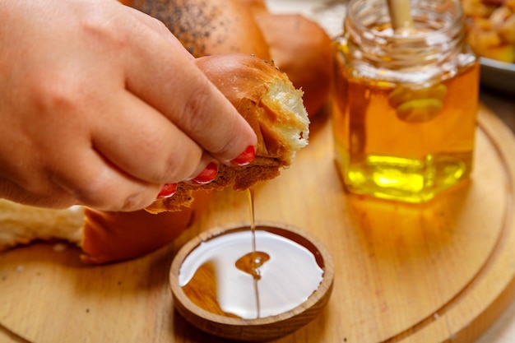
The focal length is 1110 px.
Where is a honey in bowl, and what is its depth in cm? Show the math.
Position in the image: (252, 280)
Opposite edges: (171, 287), (332, 275)
Apparent span = sqrt((332 - 171)^2 + (287 - 275)^2) = 161 px
True span ≈ 7.2 cm
Distance from the camera = focal length * true span / apparent span = 1110 * 7.2 / 161 = 49.6 cm
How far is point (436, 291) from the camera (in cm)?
50.5
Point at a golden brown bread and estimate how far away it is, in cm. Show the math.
Position in the image: (260, 113)
Opposite edges: (179, 209), (275, 67)
Apparent span = sqrt((275 - 179)^2 + (209 - 67)^2) = 171 px
True span ≈ 6.7 cm
Distance from the camera = focal length * true span / apparent span = 1110 * 6.7 / 171 = 43.5 cm
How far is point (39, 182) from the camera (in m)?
0.372
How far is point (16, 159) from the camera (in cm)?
36.6
